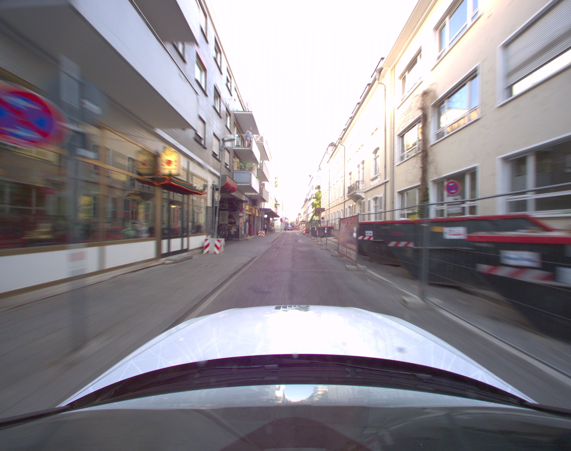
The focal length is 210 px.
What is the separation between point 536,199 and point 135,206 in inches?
555

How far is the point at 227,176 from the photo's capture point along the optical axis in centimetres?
1338

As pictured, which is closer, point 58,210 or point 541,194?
point 58,210

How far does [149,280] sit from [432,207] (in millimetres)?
12654

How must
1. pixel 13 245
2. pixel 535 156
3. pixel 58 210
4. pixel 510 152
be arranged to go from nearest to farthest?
pixel 13 245
pixel 58 210
pixel 510 152
pixel 535 156

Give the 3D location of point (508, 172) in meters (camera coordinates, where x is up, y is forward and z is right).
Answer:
(1.78, 7.41, 7.60)

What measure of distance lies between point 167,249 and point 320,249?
901 centimetres

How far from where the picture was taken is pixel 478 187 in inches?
327

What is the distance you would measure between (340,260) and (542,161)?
8198mm

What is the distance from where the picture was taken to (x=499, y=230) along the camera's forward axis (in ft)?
16.9

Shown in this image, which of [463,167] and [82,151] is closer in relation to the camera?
[82,151]

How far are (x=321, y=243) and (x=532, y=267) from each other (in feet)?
49.1

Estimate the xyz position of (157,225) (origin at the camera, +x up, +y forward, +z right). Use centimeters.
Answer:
(-4, 722, -447)

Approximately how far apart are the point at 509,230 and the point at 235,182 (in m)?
14.0

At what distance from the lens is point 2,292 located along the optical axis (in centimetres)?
339

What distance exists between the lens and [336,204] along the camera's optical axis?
33.8 metres

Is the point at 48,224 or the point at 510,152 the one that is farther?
the point at 510,152

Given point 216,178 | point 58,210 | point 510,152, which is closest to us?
point 58,210

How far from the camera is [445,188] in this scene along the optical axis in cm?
889

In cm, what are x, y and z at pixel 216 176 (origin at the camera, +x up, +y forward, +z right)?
(287, 1290, -442)

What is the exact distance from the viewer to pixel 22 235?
172 inches

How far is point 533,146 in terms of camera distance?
647 centimetres

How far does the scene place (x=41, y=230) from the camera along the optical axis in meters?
4.11
